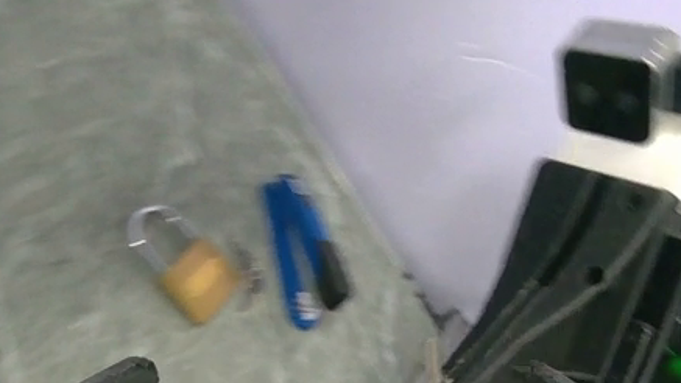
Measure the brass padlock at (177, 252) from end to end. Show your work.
True span ≈ 10.3 cm
Endpoints: (143, 209), (222, 307)
Span in pixels = √((222 - 143)² + (307 - 209)²) = 126 px
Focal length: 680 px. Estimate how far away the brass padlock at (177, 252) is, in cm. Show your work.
Distance from the camera = focal length · true span / span in pixels = 680 · 10.3 / 126 = 55.6 cm
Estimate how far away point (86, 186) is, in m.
0.519
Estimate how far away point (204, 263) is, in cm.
56.1
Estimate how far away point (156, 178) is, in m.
0.574
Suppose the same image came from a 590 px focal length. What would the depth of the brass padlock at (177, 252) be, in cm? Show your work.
Distance from the camera = focal length · true span / span in pixels = 590 · 10.3 / 126 = 48.2 cm
